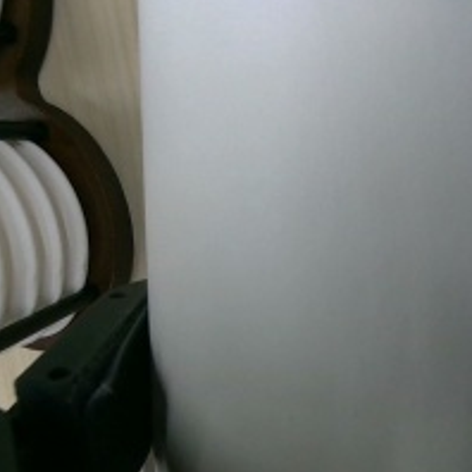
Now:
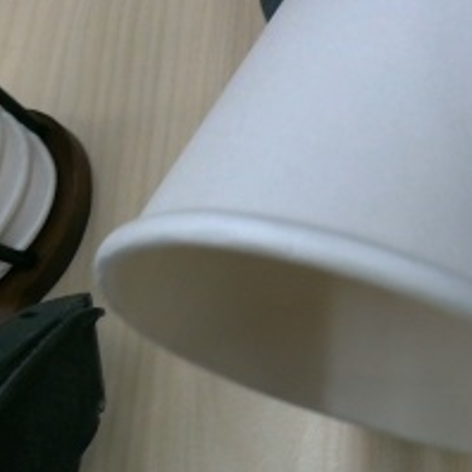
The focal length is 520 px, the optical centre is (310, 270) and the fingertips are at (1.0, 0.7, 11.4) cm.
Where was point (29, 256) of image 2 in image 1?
[5, 28]
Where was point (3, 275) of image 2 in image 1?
out of view
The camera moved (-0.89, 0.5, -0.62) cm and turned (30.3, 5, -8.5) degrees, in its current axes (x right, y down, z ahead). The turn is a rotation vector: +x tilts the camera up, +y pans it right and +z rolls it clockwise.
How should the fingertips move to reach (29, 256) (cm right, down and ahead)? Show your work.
Match in image 1: (5, 28)
Lens distortion: small
Without the rotation = (5, 28) rotated by (-30.3, -5, 8.5) degrees = (-3, 271)
Shift in x = -3 − 29 = -32 px
Pixels from centre = -3 − 310 = -313 px
Depth = (focal length × move right − pixels from centre × move ahead) / shift = (520 × (-0.89) − (-313) × (-0.62)) / (-32) = (-462.8 − 194.06) / (-32) = -656.86 / (-32) = 20.5 cm
Right of the camera = (x − centre x) × depth / focal length = (29 − 310) × 20.5 / 520 = -11.1 cm
Down from the camera = (y − centre y) × depth / focal length = (256 − 270) × 20.5 / 520 = -0.6 cm
Offset = (right, down, depth) − fingertips = (-11.1, -0.6, 20.5) − (1.0, 0.7, 11.4) = (-12.1, -1.3, 9.1) cm
Would closing now pinch that exact spot? no
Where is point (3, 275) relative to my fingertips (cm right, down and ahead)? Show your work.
Match in image 1: out of view, so can't triangulate
Depth ≈ 20.9 cm
Right of the camera = (x − centre x) × depth / focal length = (3 − 310) × 20.9 / 520 = -12.3 cm
Down from the camera = (y − centre y) × depth / focal length = (275 − 270) × 20.9 / 520 = 0.2 cm
Offset = (right, down, depth) − fingertips = (-12.3, 0.2, 20.9) − (1.0, 0.7, 11.4) = (-13.3, -0.5, 9.5) cm
Would closing now pinch that exact spot? no
